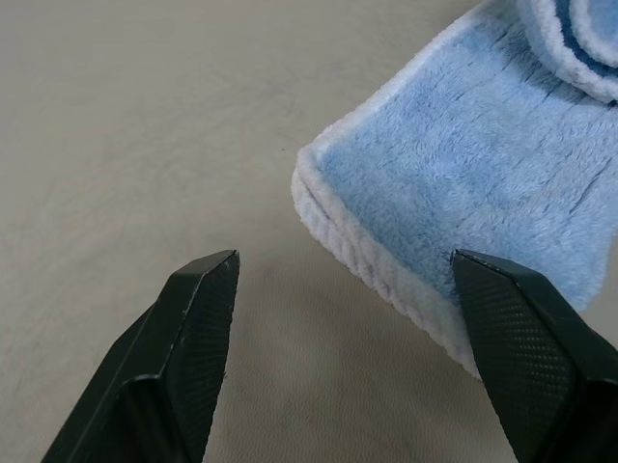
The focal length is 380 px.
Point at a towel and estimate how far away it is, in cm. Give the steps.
Pixel: (479, 153)
Edge pixels: (383, 87), (589, 301)
Apparent size = √((589 - 383)² + (301 - 87)²) = 297 px
True size ≈ 9.5 cm
Depth = focal length · true size / apparent size = 380 · 9.5 / 297 = 12.2 cm
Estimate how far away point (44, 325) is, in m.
0.13
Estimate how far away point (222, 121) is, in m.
0.17
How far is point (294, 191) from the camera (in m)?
0.12
